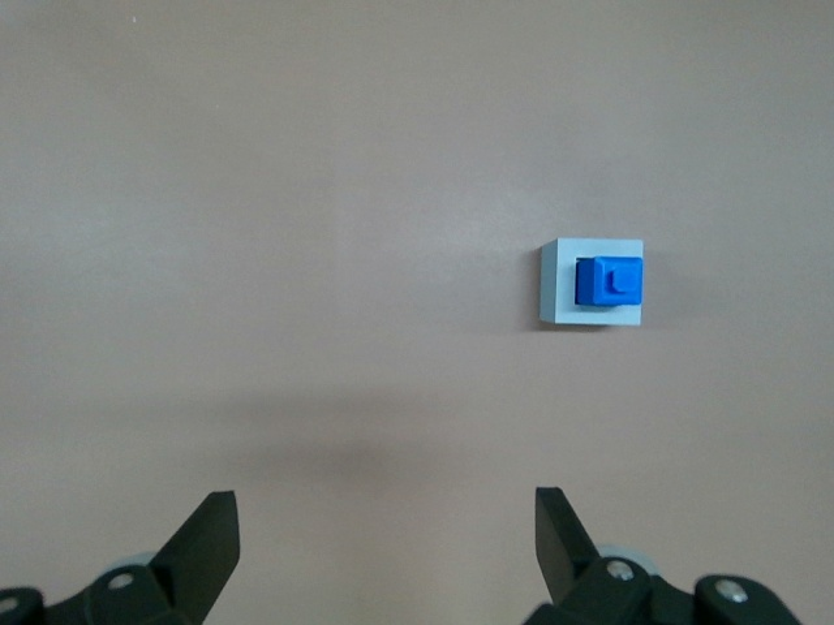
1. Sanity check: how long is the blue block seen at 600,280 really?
6.5 cm
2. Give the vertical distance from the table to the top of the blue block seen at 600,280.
14.2 cm
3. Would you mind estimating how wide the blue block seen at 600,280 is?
4.5 cm
